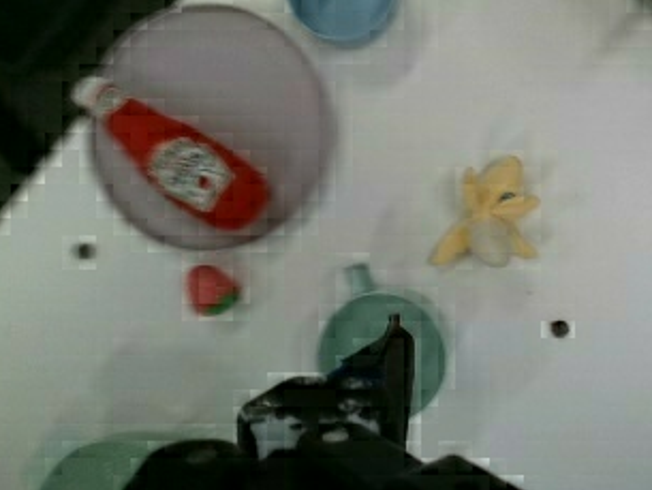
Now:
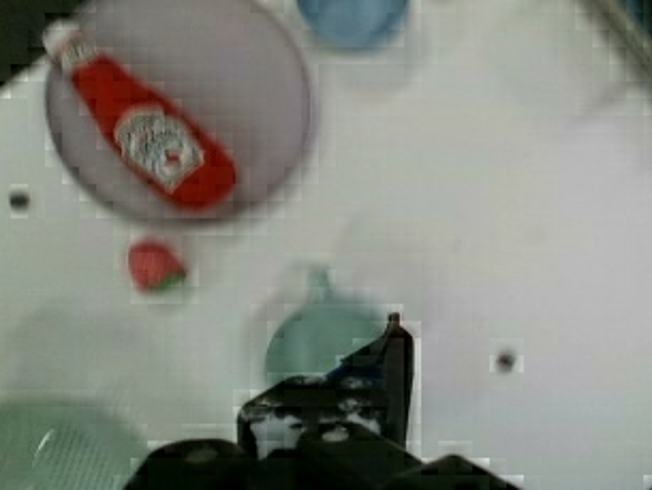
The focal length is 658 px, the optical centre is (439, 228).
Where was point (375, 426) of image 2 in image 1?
on the gripper
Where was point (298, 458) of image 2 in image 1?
on the gripper
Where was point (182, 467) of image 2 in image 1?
on the gripper
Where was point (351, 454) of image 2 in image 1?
on the gripper
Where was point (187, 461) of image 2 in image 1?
on the gripper
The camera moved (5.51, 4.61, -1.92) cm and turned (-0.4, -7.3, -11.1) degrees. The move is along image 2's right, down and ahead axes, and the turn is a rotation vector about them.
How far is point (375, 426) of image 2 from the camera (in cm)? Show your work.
Same point in image 1: it moves with the camera, so can't triangulate
Depth by eye ≈ 10.7 cm
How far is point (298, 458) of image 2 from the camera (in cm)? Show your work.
Same point in image 1: it moves with the camera, so can't triangulate
Depth by eye ≈ 9.8 cm
